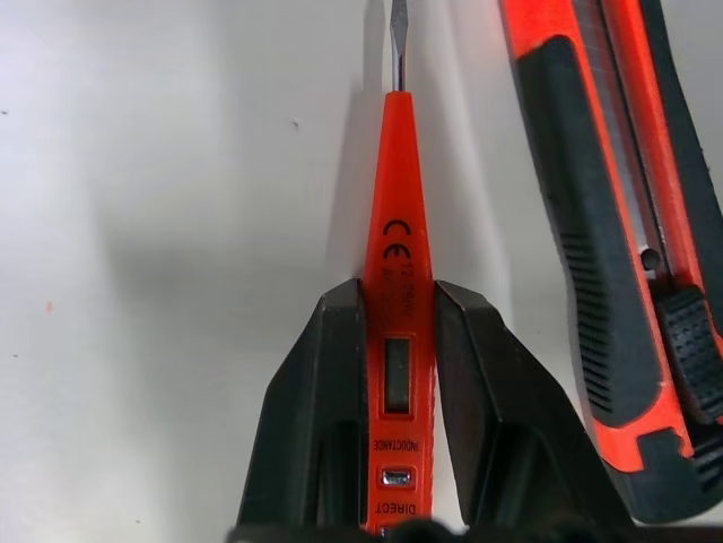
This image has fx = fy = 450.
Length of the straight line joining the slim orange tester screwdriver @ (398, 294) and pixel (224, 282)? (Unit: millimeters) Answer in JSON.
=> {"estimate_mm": 37}
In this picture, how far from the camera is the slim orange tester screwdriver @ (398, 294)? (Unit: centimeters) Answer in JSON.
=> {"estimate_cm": 9.6}
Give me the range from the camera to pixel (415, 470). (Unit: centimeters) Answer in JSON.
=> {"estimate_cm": 9.7}
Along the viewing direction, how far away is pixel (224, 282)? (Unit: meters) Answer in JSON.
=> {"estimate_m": 0.094}
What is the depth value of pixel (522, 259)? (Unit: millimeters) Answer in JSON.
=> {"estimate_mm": 100}
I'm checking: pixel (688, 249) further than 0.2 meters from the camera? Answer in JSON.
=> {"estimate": false}
